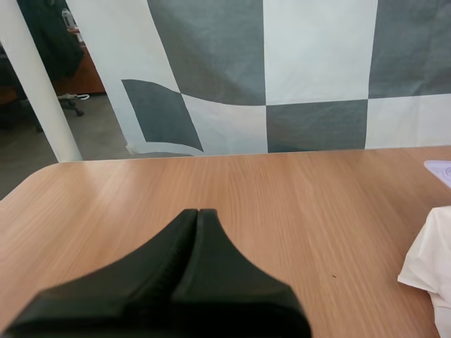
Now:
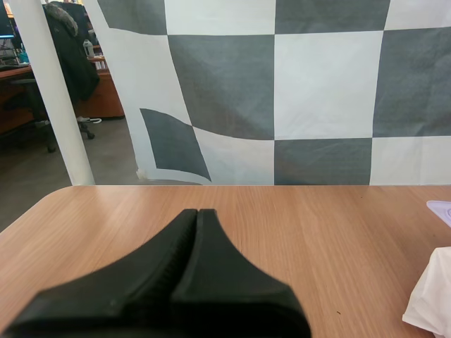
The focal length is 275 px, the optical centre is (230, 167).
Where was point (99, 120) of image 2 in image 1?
[87, 96]
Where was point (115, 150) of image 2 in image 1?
[105, 126]
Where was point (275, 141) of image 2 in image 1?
[266, 106]
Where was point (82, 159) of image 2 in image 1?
[67, 135]
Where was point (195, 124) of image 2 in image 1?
[184, 91]
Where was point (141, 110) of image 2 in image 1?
[123, 81]
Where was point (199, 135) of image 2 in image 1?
[188, 103]
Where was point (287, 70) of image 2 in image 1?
[278, 28]
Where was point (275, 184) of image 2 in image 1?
[269, 151]
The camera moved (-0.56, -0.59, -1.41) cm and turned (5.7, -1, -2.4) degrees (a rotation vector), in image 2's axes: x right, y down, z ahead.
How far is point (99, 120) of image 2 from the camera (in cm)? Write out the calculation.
In image 1: (87, 96)
Lens distortion: small
With the camera's turn undone = (87, 96) rotated by (-5.7, 1, 2.4) degrees = (98, 119)
Disparity in x = 98 − 99 = -1 px, too small to triangulate
Depth ≈ 296.5 cm
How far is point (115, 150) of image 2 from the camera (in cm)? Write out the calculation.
In image 1: (105, 126)
Lens distortion: small
With the camera's turn undone = (105, 126) rotated by (-5.7, 1, 2.4) degrees = (113, 149)
Disparity in x = 113 − 115 = -2 px, too small to triangulate
Depth ≈ 227.8 cm
